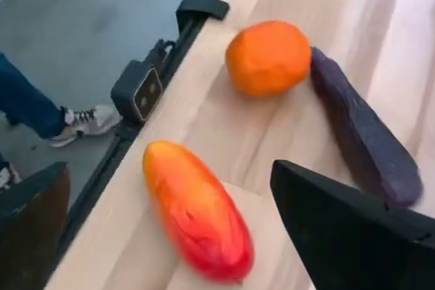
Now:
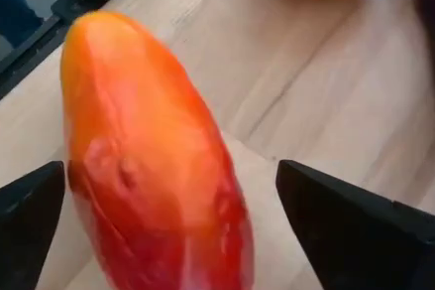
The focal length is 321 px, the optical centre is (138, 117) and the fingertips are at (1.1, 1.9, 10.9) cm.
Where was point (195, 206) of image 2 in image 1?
[221, 223]
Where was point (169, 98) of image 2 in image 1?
[199, 178]
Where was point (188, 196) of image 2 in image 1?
[217, 219]
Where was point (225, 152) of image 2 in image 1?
[229, 198]
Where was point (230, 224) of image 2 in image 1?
[238, 229]
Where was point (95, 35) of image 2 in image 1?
[158, 154]
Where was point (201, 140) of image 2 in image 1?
[217, 194]
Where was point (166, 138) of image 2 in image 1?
[202, 197]
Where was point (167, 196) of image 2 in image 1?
[208, 221]
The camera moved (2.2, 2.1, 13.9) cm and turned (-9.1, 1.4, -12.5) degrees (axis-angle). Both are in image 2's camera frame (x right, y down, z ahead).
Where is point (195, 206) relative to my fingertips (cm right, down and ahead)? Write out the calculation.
In image 1: (221, 223)
Lens distortion: small
Without the rotation = (221, 223) rotated by (9.1, -1.4, 12.5) degrees = (191, 182)
Parallax in y = 182 - 206 = -24 px
Pixels from centre = 182 - 117 = 65 px
Depth = (focal length * move down - pixels from centre * move ahead) / parallax = (321 * 2.1 - 65 * 13.9) / (-24) = (674.1 - 903.5) / (-24) = -229.4 / (-24) = 9.6 cm
Right of the camera = (x - centre x) * depth / focal length = (195 - 138) * 9.6 / 321 = 1.7 cm
Down from the camera = (y - centre y) * depth / focal length = (206 - 117) * 9.6 / 321 = 2.7 cm
From the fingertips = (right, down, depth) - fingertips = (1.7, 2.7, 9.6) - (1.1, 1.9, 10.9) = (0.6, 0.8, -1.3) cm
If I closed now, would that point be between the fingertips? yes
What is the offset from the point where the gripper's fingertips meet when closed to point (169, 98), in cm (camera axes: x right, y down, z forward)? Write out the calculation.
In image 1: (199, 178)
Lens distortion: small
Without the rotation = (199, 178) rotated by (9.1, -1.4, 12.5) degrees = (181, 137)
Parallax in y = 137 - 98 = 39 px
Pixels from centre = 137 - 117 = 20 px
Depth = (focal length * move down - pixels from centre * move ahead) / parallax = (321 * 2.1 - 20 * 13.9) / 39 = (674.1 - 278) / 39 = 396.1 / 39 = 10.2 cm
Right of the camera = (x - centre x) * depth / focal length = (169 - 138) * 10.2 / 321 = 1.0 cm
Down from the camera = (y - centre y) * depth / focal length = (98 - 117) * 10.2 / 321 = -0.6 cm
From the fingertips = (right, down, depth) - fingertips = (1.0, -0.6, 10.2) - (1.1, 1.9, 10.9) = (-0.1, -2.5, -0.7) cm
If I closed now, would that point be between the fingertips? no
